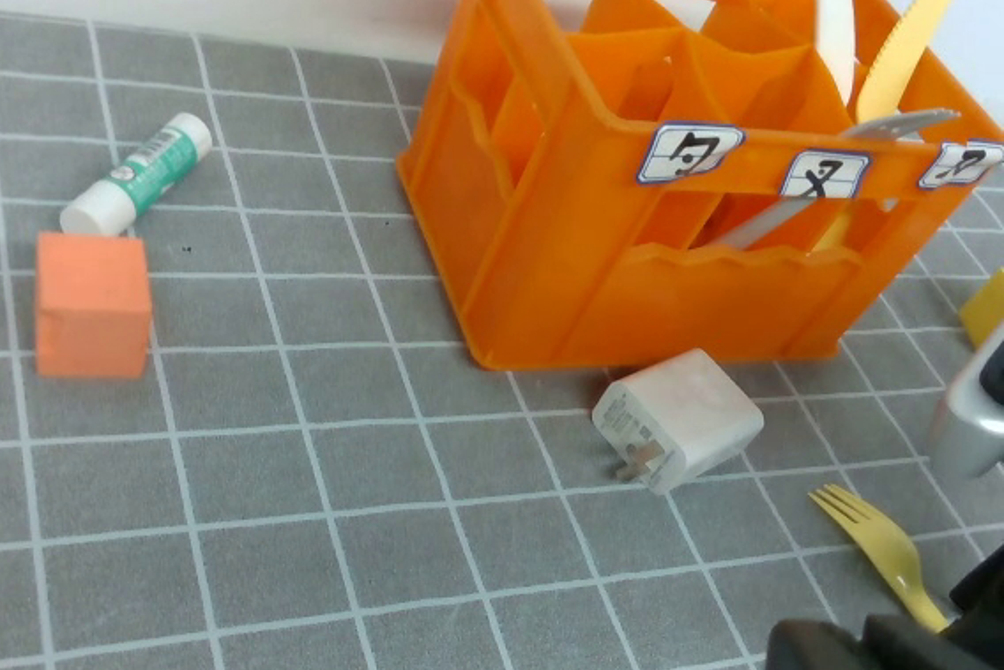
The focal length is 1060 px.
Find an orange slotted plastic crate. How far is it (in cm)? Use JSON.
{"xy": [573, 264], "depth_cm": 38.7}
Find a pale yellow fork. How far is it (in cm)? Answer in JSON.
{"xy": [881, 538], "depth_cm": 44.1}
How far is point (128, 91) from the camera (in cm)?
46.9
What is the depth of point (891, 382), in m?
0.51
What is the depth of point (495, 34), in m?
0.41
